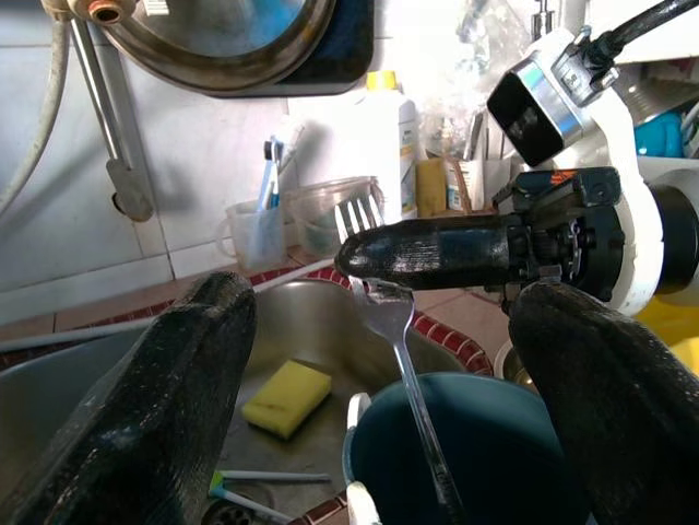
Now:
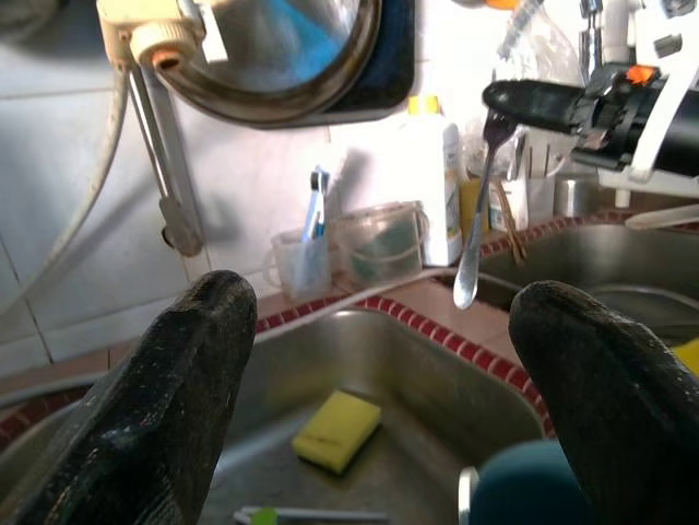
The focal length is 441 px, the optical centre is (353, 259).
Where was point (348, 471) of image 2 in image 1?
[296, 436]
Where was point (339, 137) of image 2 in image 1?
[297, 109]
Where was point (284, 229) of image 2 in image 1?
[240, 199]
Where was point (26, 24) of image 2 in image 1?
out of view
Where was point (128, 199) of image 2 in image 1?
[75, 162]
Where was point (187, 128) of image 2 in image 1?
[139, 91]
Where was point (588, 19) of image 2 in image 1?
[540, 2]
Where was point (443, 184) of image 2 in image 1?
[399, 160]
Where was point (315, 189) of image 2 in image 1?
[268, 159]
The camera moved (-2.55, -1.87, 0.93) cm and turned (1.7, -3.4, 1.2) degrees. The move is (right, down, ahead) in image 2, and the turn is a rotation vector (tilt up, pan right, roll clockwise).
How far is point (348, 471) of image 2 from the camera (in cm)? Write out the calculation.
Match in image 1: (296, 436)
Lens distortion: small
Without the rotation = (296, 436) rotated by (-1.7, 3.4, -1.2) degrees = (326, 451)
Parallax in x = 326 - 348 = -22 px
Pixels from centre = 326 - 353 = -27 px
Depth = (focal length × move right - pixels from centre × move ahead) / parallax = (441 × (-2.55) - (-27) × 0.93) / (-22) = (-1124.55 - (-25.11)) / (-22) = -1099.44 / (-22) = 50.0 cm
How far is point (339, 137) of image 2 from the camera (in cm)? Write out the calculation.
Match in image 1: (297, 109)
Lens distortion: small
Without the rotation = (297, 109) rotated by (-1.7, 3.4, -1.2) degrees = (321, 125)
Parallax in x = 321 - 339 = -18 px
Pixels from centre = 321 - 353 = -32 px
Depth = (focal length × move right - pixels from centre × move ahead) / parallax = (441 × (-2.55) - (-32) × 0.93) / (-18) = (-1124.55 - (-29.76)) / (-18) = -1094.79 / (-18) = 60.8 cm
